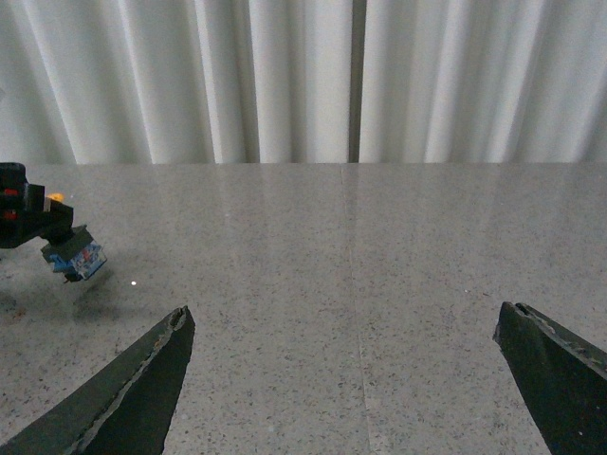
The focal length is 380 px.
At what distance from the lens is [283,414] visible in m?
0.25

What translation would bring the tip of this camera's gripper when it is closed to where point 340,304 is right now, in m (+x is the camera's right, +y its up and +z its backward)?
(0.025, -0.044, -0.244)

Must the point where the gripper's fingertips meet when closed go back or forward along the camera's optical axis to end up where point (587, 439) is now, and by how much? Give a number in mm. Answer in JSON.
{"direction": "back", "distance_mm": 27}

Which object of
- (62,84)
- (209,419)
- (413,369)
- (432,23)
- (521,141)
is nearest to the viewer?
(209,419)

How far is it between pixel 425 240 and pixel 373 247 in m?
0.07

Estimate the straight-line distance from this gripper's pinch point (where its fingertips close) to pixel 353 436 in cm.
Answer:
17.6

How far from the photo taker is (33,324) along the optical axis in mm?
324

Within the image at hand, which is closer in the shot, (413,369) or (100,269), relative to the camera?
(413,369)

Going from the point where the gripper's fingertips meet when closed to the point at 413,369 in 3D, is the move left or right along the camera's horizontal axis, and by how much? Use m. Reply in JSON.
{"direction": "right", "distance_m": 0.074}

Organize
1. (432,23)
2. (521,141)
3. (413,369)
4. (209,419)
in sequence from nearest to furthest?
(209,419) → (413,369) → (432,23) → (521,141)

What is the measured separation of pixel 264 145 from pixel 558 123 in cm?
51.6

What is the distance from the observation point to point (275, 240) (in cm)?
44.1

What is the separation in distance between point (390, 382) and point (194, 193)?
394 mm

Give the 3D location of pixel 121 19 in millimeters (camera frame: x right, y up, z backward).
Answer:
(-283, 330, -580)

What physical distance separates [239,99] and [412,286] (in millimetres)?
457

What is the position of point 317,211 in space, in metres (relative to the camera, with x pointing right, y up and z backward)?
(0.017, 0.027, -0.502)

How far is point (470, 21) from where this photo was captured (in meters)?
0.56

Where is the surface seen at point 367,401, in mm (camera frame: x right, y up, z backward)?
(44, -117, -259)

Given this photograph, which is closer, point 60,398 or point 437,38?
point 60,398

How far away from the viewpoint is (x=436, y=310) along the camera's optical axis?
33.6cm

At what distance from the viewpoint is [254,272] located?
38.7 cm

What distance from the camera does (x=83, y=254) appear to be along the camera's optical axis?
339 millimetres

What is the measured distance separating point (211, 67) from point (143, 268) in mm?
368

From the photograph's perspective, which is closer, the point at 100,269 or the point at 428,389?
the point at 428,389

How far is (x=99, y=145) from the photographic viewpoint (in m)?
0.68

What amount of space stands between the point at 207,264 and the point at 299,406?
7.58 inches

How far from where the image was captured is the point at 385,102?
2.074ft
